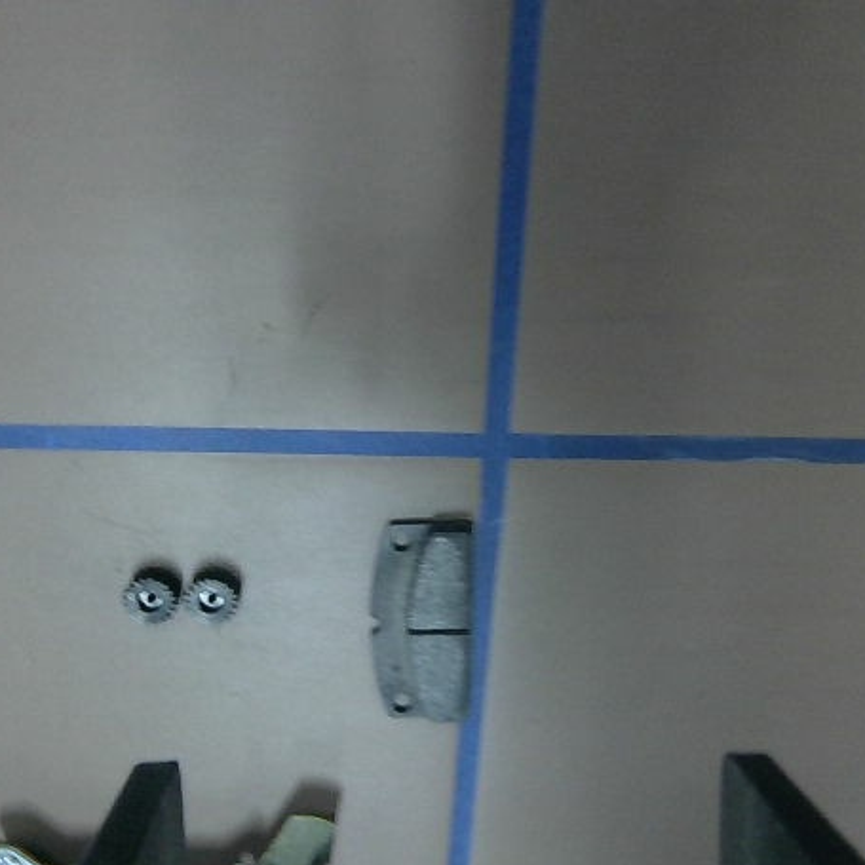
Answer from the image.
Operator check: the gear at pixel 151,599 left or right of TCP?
Left.
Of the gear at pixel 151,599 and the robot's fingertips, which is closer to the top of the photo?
The gear at pixel 151,599.
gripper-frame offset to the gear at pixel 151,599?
Left 10.5cm; down 2.1cm; forward 19.3cm.
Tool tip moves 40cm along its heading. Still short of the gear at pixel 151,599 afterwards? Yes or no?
No.
